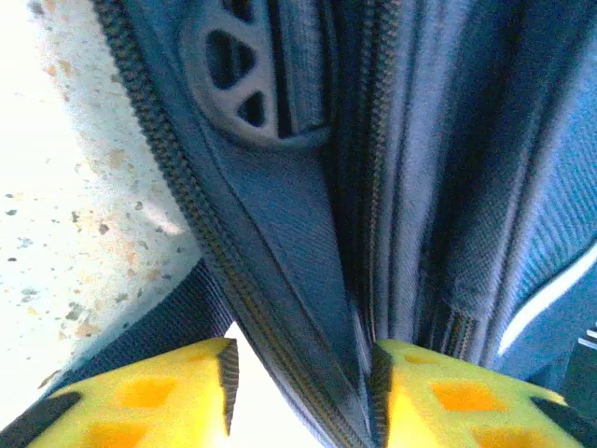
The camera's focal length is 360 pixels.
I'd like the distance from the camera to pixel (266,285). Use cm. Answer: It's about 7 cm away.
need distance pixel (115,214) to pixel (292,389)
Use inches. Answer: They're about 2 in apart.
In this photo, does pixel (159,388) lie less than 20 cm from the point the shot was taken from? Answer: yes
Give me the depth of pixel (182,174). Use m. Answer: About 0.06 m.
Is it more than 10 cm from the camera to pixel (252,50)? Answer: no
